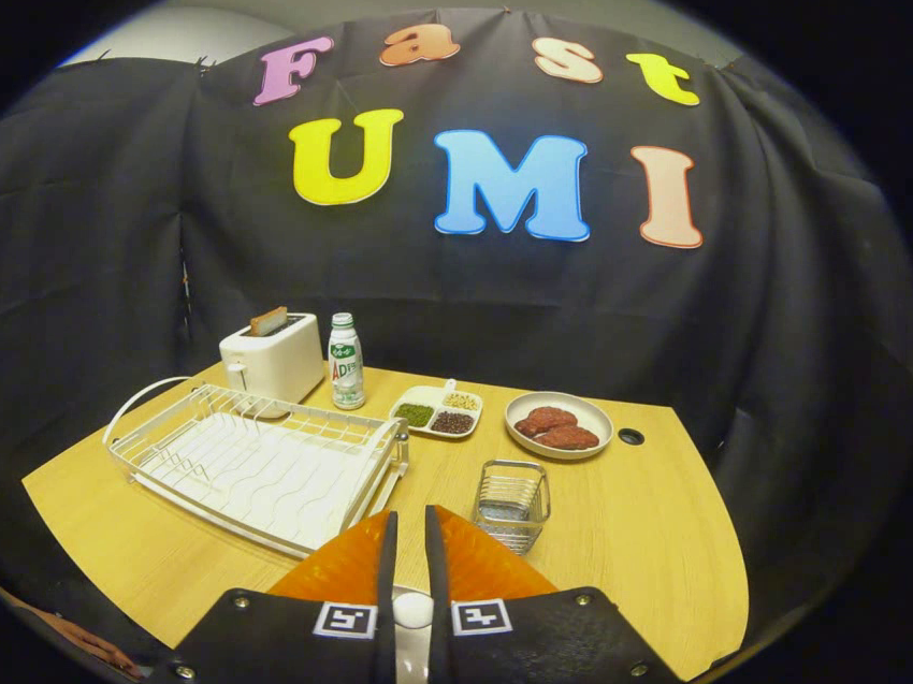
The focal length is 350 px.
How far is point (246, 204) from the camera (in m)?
0.782
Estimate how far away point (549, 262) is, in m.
0.698
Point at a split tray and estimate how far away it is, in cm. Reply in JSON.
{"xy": [437, 410], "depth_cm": 63.8}
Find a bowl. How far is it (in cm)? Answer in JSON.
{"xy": [516, 419], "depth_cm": 62.0}
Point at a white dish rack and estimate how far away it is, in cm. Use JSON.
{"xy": [257, 471], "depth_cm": 45.2}
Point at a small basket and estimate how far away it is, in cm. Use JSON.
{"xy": [510, 504], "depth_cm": 38.9}
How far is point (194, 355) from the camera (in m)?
1.032
